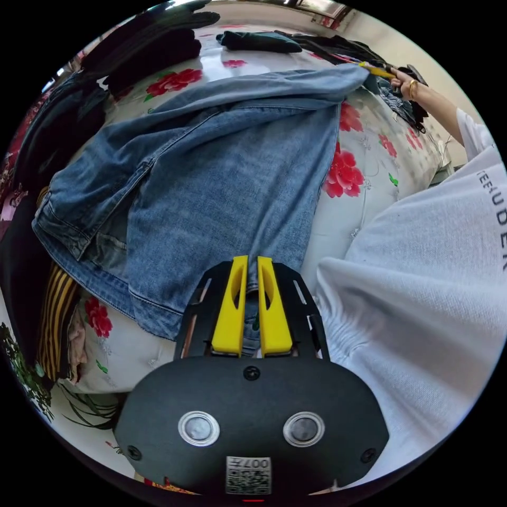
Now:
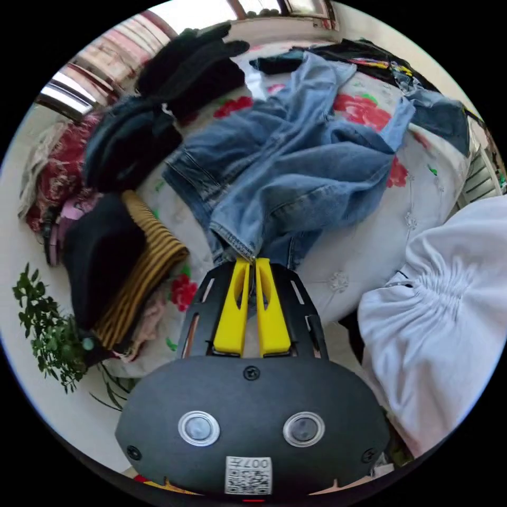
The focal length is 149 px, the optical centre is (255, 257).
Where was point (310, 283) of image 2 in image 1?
hidden
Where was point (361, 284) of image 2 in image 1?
hidden
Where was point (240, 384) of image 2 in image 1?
on the gripper
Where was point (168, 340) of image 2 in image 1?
[98, 363]
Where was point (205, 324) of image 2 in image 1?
on the gripper
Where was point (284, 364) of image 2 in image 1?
on the gripper
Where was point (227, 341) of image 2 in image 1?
on the gripper
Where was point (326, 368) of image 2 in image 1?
on the gripper
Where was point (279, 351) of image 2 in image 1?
on the gripper
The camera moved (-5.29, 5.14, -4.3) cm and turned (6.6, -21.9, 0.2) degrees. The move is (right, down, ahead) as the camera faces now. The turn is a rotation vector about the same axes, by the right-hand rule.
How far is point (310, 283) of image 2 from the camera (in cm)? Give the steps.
Same point in image 1: hidden, so can't triangulate
Depth ≈ 21.3 cm
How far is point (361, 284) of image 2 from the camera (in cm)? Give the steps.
Same point in image 1: hidden, so can't triangulate
Depth ≈ 19.4 cm
